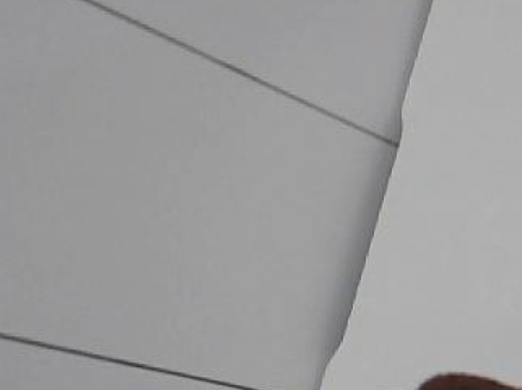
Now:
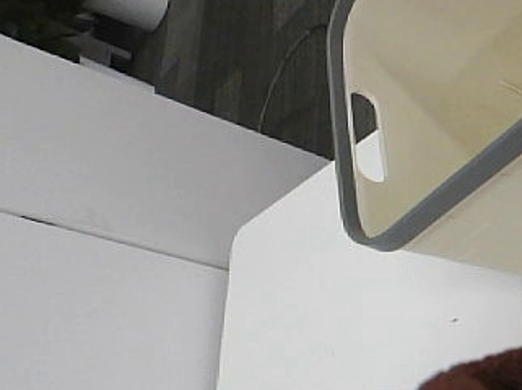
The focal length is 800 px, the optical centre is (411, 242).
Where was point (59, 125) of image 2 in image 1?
out of view
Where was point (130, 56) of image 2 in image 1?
out of view
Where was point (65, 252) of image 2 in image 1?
out of view
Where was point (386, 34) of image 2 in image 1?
out of view
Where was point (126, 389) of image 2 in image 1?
out of view
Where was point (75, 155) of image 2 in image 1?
out of view
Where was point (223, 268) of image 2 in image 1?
out of view
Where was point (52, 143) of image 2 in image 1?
out of view
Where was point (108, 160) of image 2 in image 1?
out of view
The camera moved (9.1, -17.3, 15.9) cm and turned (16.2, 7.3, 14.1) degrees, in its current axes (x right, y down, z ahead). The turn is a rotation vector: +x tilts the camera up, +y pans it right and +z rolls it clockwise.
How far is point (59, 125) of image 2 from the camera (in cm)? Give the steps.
In image 1: out of view, so can't triangulate
Depth by eye: about 116.4 cm
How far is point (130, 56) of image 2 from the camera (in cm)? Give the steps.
In image 1: out of view, so can't triangulate
Depth by eye: about 461.1 cm
